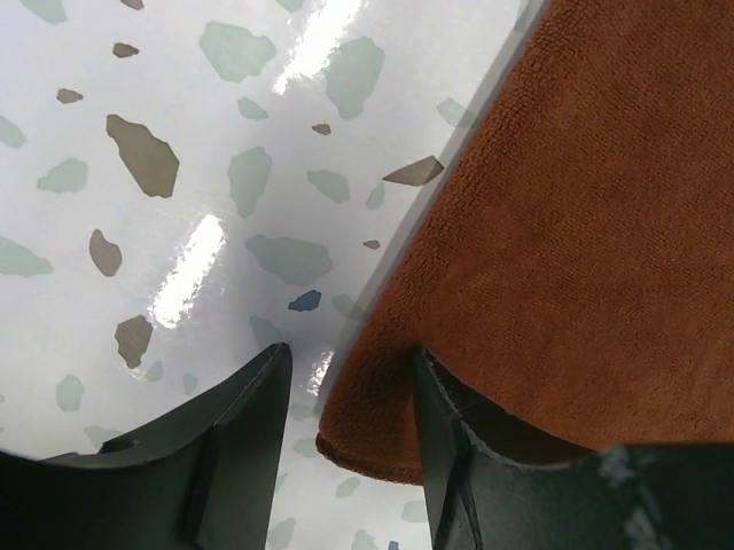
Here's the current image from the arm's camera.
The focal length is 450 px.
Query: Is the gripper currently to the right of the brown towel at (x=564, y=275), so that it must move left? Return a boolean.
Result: false
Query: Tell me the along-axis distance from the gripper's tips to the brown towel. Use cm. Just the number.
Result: 1.8
